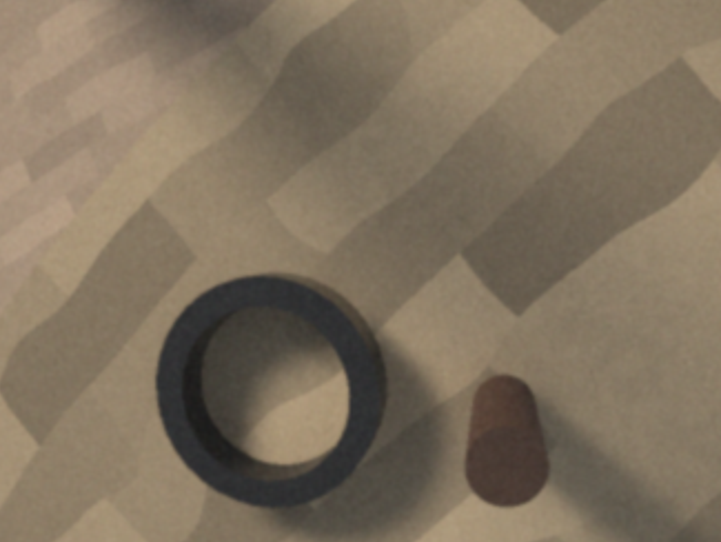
I need to know which is nearer the camera, the cylinder seen at (506, 445) or the spot at (415, 385). Answer in a sentence.
That would be the cylinder seen at (506, 445).
the spot at (145, 494) vs the spot at (682, 285), which is further away
Answer in a sentence.
It would be the spot at (145, 494).
Could you estimate how far the spot at (265, 252) is from the camera? Tell me briefly.
About 33.8 centimetres from the camera.
What's the camera depth reading for the spot at (231, 94)? Answer in a sentence.
Its depth is about 33.8 centimetres.
Measure the spot at (231, 94) to the cylinder seen at (506, 445), straight line. Tell me briefly.
Looks like 20.2 centimetres.
Looking at this photo, what's the depth of the spot at (260, 407)? Tell me briefly.
About 34.3 centimetres from the camera.
